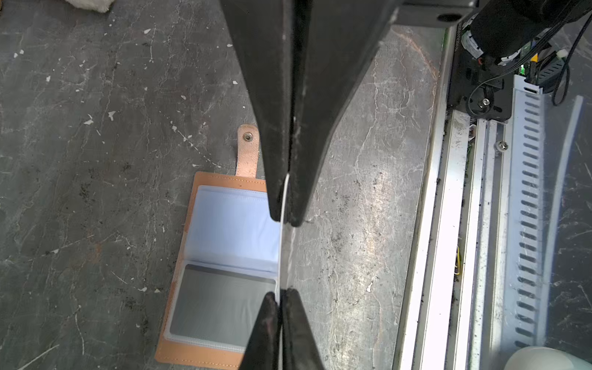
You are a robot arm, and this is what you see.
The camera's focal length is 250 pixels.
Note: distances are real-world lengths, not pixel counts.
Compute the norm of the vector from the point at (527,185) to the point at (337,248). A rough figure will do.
Somewhere around 0.22 metres.
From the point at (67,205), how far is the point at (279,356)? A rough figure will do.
Straight line: 0.28 metres.
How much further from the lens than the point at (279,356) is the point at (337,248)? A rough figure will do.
The point at (337,248) sits 0.18 metres further back.
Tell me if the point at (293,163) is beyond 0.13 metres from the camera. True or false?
false
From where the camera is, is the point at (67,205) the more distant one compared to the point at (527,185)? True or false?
false
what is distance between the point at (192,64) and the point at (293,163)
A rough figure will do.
Approximately 0.28 metres.
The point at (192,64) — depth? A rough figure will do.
It's roughly 0.29 metres from the lens.
